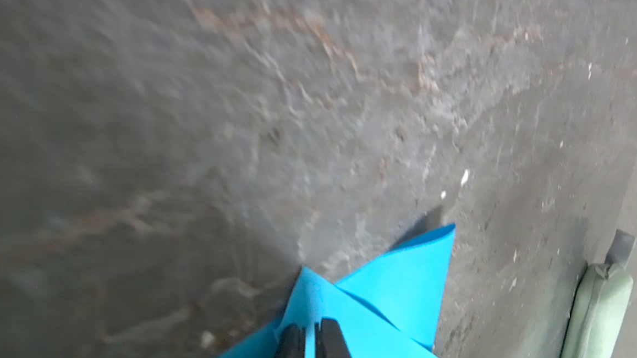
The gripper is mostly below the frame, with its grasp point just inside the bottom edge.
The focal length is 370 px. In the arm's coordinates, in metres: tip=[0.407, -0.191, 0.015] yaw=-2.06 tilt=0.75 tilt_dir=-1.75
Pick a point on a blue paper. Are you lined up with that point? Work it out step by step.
Blue paper: pixel (385, 305)
Going straight down, the gripper lands at: (301, 345)
Error right in the image ~ 0.036 m
Error up in the image ~ -0.009 m (as if seen from straight overhead; perspective puts the point's pixel above the landing spot)
Image right, in the arm's axes = (cos(yaw), sin(yaw)) = (cos(-2.06), sin(-2.06)) = (-0.470, -0.883)
Image up, in the arm's axes = (-sin(yaw), cos(yaw)) = (0.883, -0.470)
Move = error right * image right + error up * image up = 0.036 * (-0.470, -0.883) + (-0.009) * (0.883, -0.470) = (-0.025, -0.028) m
New position = tip + move = (0.407, -0.191) + (-0.025, -0.028) = (0.382, -0.219) m
Distance to move = sqrt((-0.025)**2 + (-0.028)**2) = 0.038 m
Lined up (within 0.02 m)? 0.038 >= 0.02, so no
